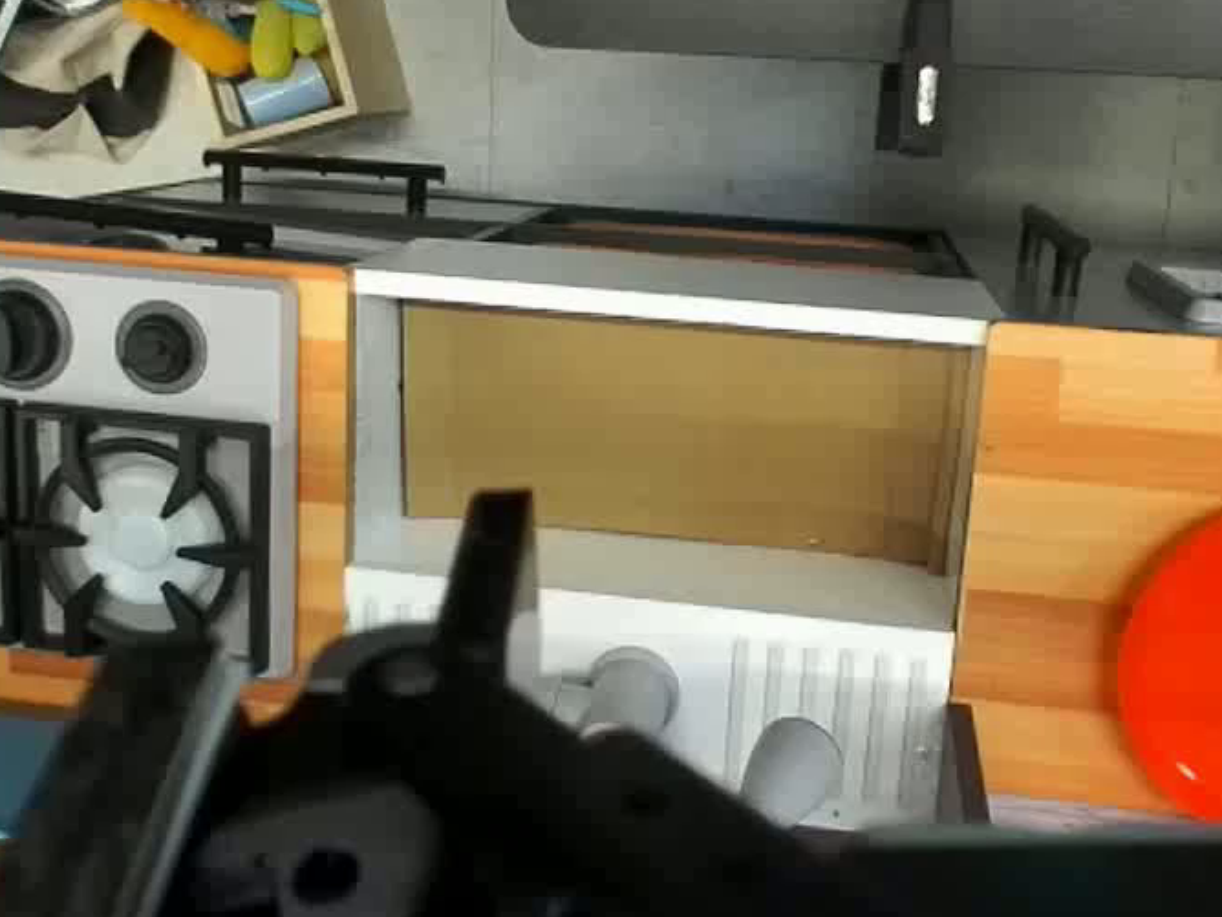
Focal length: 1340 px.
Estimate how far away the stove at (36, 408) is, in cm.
75.5
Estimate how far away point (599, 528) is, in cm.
81.1
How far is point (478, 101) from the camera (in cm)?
125.3
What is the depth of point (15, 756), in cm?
70.5
